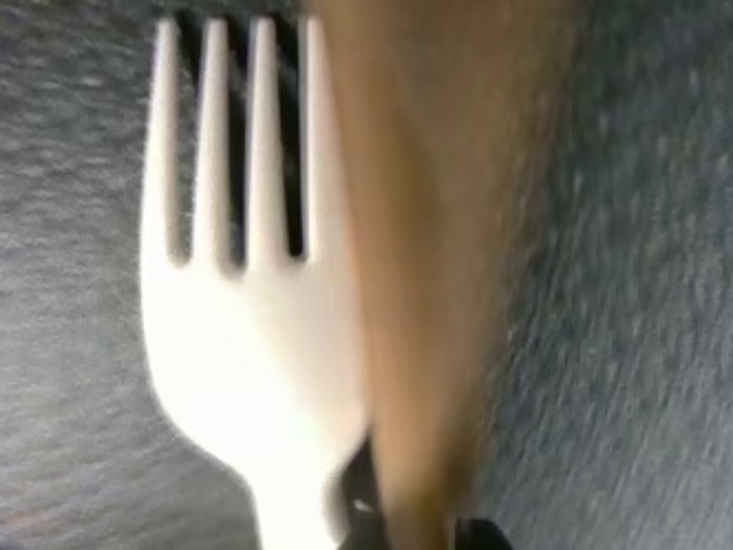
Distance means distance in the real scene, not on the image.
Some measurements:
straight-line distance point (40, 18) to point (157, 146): 1.7 cm.
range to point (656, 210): 7.8 cm.
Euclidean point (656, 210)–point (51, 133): 6.9 cm.
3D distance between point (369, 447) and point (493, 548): 2.4 cm.
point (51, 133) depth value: 8.5 cm.
